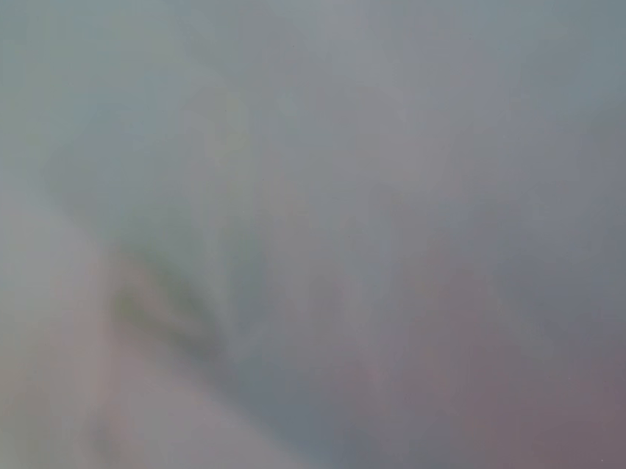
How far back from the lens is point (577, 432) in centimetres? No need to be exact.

Roughly 16cm.

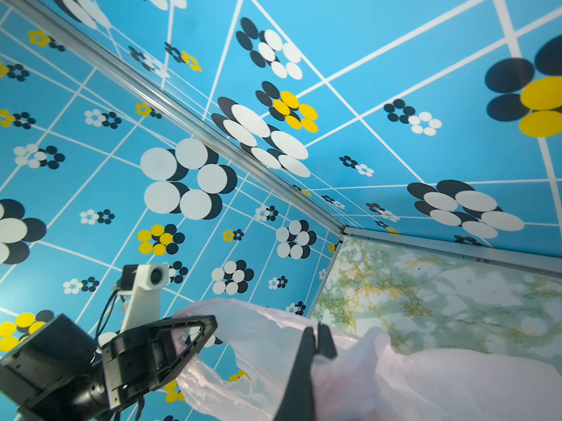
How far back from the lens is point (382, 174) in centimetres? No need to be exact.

Roughly 41cm.

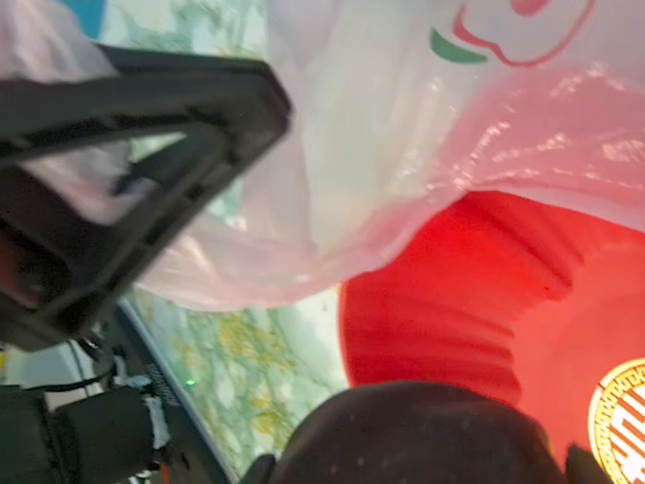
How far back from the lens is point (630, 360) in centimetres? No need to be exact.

Roughly 19cm.

